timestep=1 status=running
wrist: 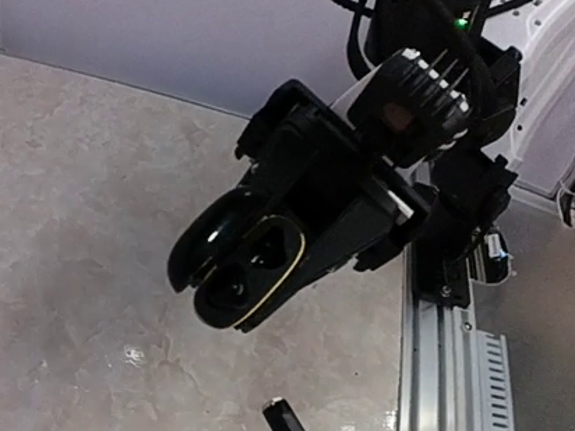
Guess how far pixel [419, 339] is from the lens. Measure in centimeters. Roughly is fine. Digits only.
48

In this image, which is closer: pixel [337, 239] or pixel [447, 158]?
pixel [337, 239]

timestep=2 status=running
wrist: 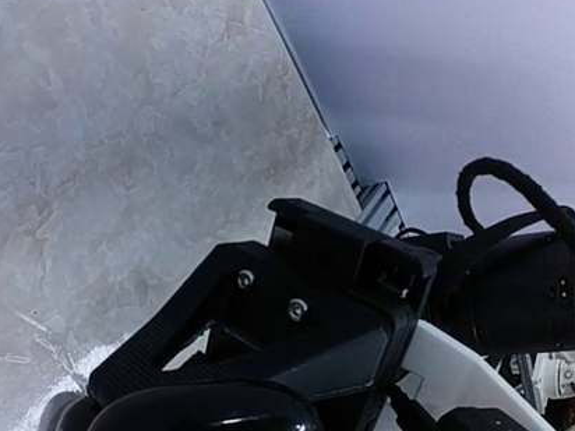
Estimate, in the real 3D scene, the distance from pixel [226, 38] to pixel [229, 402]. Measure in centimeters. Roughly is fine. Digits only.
48

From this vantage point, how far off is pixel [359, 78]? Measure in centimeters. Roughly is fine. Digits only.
65

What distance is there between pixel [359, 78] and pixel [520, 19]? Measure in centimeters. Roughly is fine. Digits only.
23

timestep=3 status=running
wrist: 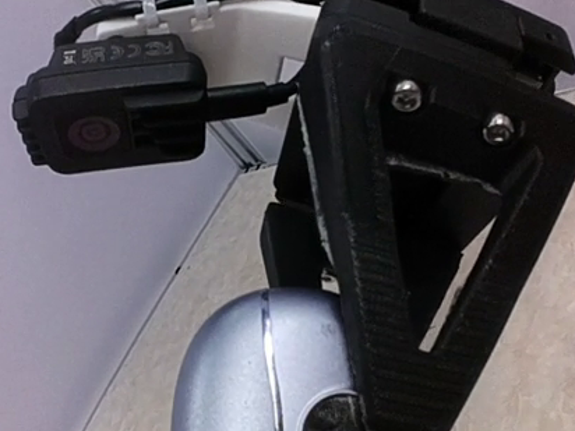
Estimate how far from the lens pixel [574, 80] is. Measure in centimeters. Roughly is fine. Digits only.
50

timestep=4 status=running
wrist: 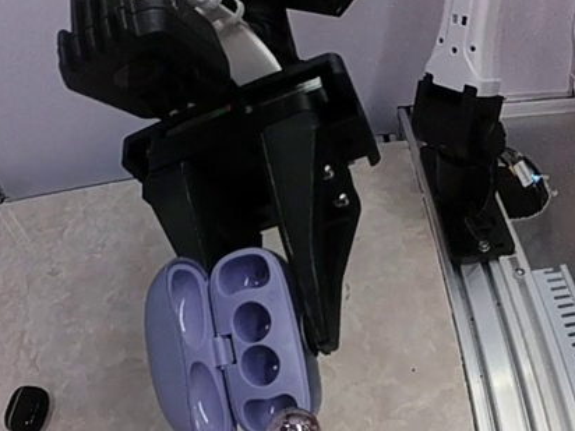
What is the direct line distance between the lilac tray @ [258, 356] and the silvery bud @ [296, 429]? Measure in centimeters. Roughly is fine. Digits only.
6

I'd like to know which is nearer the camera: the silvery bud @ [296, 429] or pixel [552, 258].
silvery bud @ [296, 429]

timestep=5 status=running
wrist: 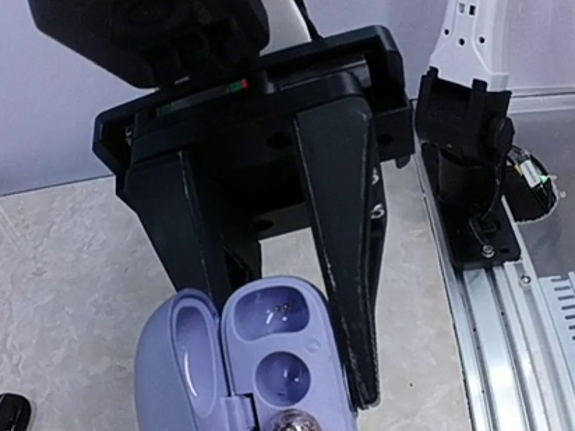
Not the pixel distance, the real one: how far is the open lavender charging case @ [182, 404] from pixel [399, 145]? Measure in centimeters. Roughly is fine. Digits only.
11

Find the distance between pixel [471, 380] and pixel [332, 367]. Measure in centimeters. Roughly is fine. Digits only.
31

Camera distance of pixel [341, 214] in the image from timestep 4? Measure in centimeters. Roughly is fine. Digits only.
20

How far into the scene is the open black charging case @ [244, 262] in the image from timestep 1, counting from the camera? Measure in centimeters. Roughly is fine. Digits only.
19

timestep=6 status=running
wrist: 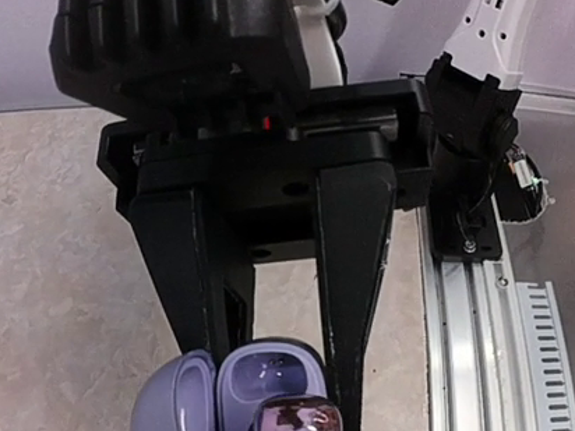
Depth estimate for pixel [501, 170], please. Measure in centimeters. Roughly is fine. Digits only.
52

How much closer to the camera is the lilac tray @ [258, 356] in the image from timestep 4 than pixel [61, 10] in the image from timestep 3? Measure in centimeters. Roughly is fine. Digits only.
52

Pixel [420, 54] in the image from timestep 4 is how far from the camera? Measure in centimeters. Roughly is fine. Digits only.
66

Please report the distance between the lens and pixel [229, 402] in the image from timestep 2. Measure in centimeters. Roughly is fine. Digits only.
9

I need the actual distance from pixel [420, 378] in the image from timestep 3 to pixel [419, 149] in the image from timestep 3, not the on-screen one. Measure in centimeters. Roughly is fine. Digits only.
5

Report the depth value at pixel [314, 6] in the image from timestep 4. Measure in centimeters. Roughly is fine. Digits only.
25

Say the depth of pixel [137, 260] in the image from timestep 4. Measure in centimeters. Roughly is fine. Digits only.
57

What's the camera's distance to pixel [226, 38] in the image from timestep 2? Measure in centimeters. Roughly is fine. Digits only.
51

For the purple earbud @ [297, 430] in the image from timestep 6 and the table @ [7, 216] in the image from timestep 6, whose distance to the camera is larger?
table

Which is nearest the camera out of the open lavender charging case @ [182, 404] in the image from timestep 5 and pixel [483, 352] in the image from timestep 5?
open lavender charging case @ [182, 404] in the image from timestep 5

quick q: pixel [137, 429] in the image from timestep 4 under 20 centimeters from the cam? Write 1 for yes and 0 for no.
0

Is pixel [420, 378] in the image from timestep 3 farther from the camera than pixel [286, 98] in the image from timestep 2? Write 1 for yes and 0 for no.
0

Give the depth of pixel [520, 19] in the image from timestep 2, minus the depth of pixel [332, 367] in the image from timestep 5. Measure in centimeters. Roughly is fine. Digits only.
39

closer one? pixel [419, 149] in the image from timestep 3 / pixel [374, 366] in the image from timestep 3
pixel [374, 366] in the image from timestep 3

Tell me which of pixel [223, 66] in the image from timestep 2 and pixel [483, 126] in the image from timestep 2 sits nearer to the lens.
pixel [223, 66] in the image from timestep 2

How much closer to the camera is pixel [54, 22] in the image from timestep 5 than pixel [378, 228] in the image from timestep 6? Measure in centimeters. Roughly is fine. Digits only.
5

